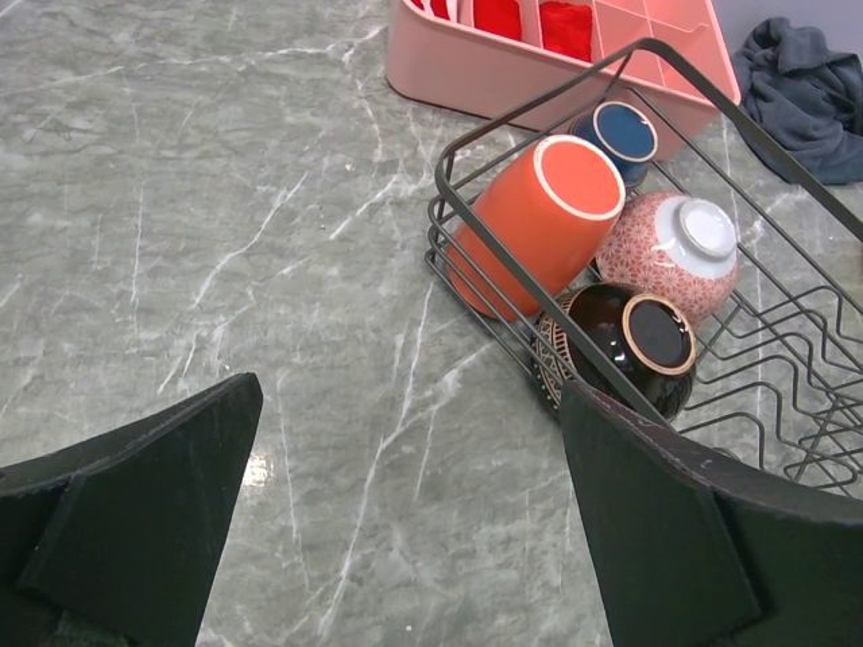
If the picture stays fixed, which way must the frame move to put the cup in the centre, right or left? right
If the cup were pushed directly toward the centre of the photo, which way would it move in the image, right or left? left
